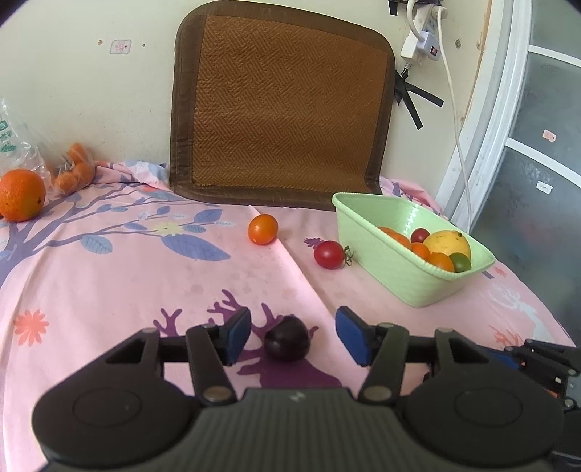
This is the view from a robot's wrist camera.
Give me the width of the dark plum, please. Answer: 2.9 centimeters.
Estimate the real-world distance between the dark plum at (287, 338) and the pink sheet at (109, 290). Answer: 13.5 centimeters.
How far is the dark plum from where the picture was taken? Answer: 15.1 centimeters.
